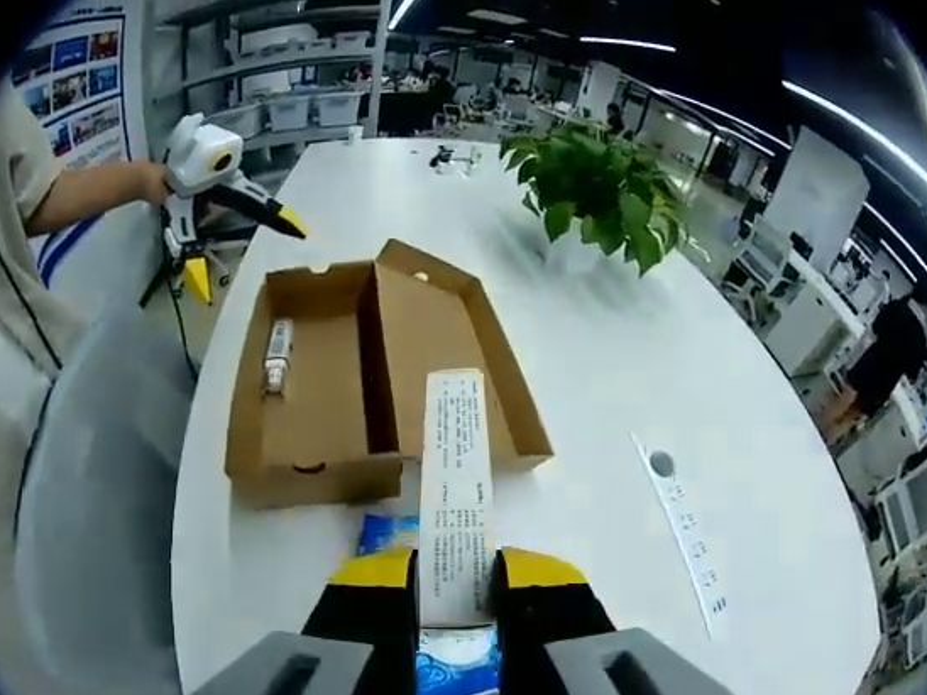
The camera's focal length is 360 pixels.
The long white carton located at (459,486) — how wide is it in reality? 2.7cm
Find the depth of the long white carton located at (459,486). 13.0cm
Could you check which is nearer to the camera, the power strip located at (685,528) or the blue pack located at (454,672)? the blue pack
